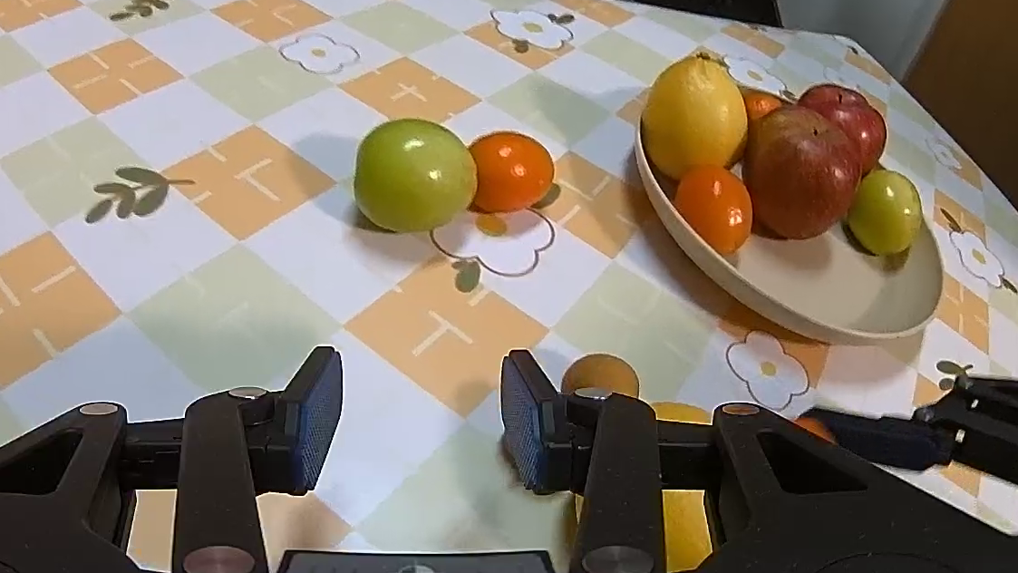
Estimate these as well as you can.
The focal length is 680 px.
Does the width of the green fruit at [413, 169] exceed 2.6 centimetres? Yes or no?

Yes.

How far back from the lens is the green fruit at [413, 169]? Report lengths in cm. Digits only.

25.1

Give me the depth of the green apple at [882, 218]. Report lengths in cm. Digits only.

30.1

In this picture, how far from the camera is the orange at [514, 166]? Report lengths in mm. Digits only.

279

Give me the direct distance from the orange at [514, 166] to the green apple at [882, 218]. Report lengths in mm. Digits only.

211

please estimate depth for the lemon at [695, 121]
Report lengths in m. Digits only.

0.297

